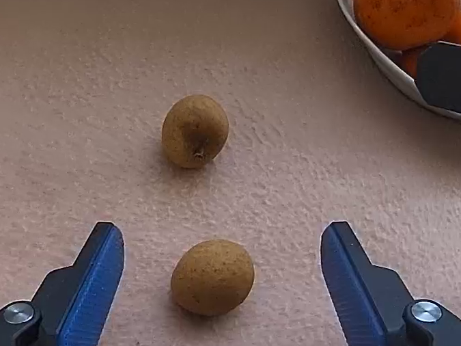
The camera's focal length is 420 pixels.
What gripper opening do I need for the small brown round fruit at (214, 276), in cm?
Answer:
2.6 centimetres
